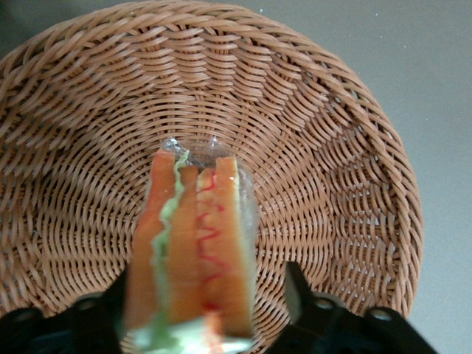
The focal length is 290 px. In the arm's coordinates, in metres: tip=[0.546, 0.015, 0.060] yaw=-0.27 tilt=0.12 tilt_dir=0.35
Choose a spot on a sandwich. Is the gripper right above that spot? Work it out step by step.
Sandwich: pixel (196, 243)
Spot straight below the gripper: (216, 272)
Gap right in the picture ≈ -0.009 m
Gap up in the picture ≈ 0.031 m
Picture right, in the arm's axes = (cos(yaw), sin(yaw)) = (cos(-0.27), sin(-0.27)) = (0.964, -0.267)
Picture up, in the arm's axes = (-sin(yaw), cos(yaw)) = (0.267, 0.964)
Move = gap right × picture right + gap up × picture up = -0.009 × (0.964, -0.267) + 0.031 × (0.267, 0.964) = (0.000, 0.032) m
Target = tip + move = (0.546, 0.015) + (0.000, 0.032) = (0.546, 0.047) m
Distance to move = √(0.000² + 0.032²) = 0.032 m
Lined up (within 0.02 m)? 0.032 ≥ 0.02, so no
